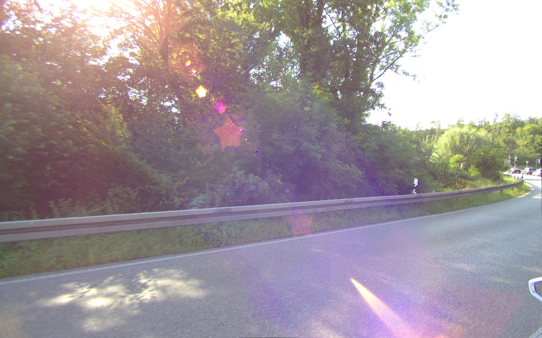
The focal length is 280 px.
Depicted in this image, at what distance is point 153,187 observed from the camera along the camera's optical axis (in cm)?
741

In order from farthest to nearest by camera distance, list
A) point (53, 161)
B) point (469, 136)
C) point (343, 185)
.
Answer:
point (469, 136) > point (343, 185) > point (53, 161)

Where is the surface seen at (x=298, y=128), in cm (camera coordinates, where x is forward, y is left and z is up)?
(964, -87, 143)

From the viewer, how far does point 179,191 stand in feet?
27.3

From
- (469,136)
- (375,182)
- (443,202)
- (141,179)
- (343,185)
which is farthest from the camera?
(469,136)

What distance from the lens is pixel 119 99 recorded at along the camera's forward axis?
1321cm

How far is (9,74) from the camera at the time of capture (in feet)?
21.4

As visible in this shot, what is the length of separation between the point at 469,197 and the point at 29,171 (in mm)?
17402

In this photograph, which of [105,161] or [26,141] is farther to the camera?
[105,161]

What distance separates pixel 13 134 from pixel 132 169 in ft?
8.27

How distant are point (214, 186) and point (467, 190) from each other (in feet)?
41.6

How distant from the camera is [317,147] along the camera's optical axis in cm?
1081

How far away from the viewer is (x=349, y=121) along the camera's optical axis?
14.2 m

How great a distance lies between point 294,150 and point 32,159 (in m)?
7.75

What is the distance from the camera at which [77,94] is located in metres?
10.3

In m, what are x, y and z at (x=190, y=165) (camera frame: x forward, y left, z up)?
(8.57, 2.55, 0.18)

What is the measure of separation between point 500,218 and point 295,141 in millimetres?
7149

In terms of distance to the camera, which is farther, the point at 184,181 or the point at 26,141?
the point at 184,181

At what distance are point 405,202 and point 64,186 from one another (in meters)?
11.1

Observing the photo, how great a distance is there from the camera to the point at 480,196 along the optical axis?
49.0 ft

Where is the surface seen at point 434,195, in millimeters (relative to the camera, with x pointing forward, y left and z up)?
(11488, -6655, -980)

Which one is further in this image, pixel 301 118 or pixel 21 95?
pixel 301 118

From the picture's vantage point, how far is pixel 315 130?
11.2 meters
